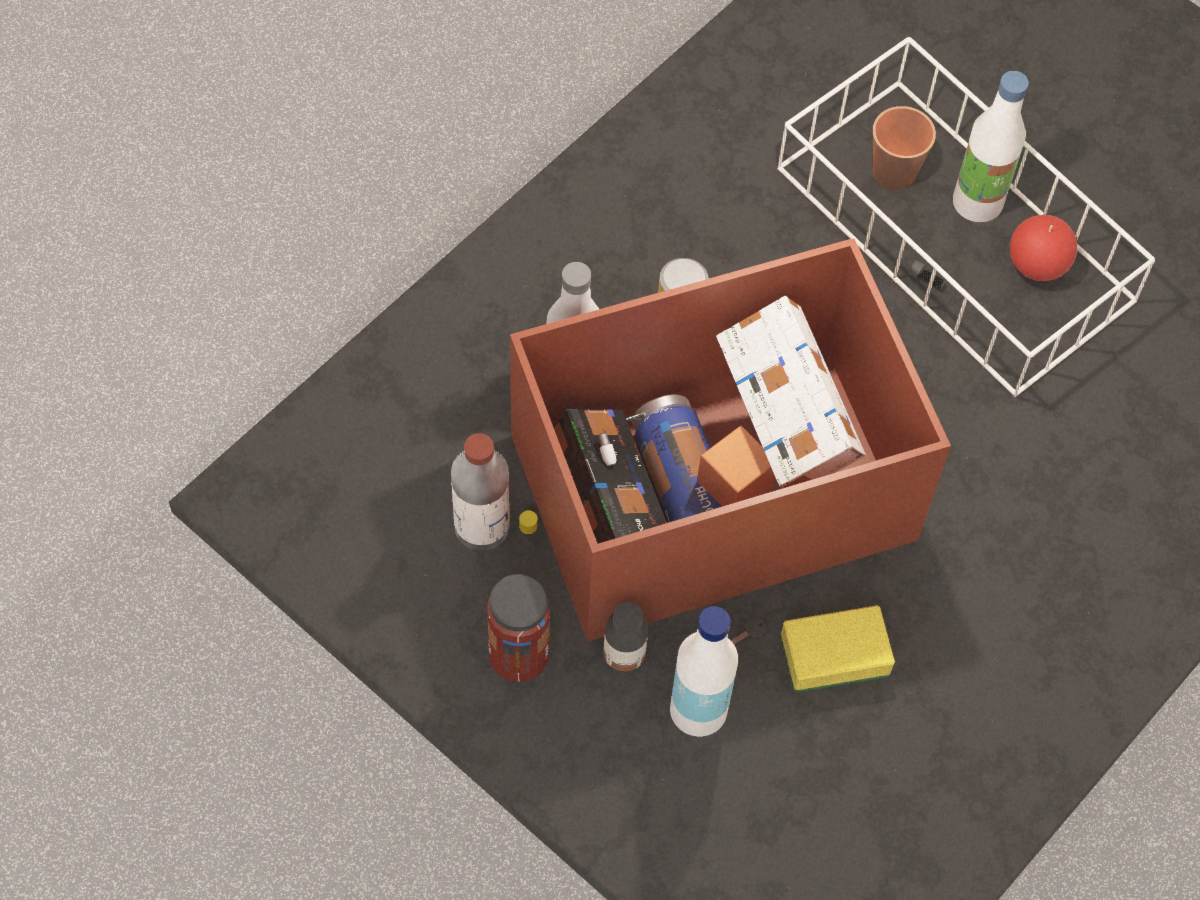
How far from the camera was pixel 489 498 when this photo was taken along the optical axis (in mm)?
2398

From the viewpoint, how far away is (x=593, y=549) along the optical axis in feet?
7.437

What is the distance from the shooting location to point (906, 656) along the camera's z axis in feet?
8.079

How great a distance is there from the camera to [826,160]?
8.677 feet

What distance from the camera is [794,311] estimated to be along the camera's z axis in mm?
2427

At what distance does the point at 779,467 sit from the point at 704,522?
13.3 centimetres

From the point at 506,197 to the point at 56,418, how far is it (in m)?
0.802

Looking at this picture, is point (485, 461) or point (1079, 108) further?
point (1079, 108)

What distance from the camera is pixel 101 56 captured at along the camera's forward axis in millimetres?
3893

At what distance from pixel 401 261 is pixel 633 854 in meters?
1.582

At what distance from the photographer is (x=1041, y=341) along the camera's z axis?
8.689 ft

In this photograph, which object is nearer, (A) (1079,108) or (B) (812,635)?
(B) (812,635)

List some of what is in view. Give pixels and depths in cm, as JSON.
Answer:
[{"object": "cup", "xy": [900, 146], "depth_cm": 274.6}, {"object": "sponge", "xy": [837, 648], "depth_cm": 242.3}]

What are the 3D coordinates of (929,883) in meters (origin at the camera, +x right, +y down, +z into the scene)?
(0.333, 0.438, 2.347)

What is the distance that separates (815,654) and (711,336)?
36.3 cm

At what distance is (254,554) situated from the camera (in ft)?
8.189

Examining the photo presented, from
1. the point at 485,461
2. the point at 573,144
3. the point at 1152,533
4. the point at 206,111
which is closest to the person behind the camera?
the point at 485,461

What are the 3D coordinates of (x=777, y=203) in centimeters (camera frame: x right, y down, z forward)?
(20.8, -28.9, 272.6)
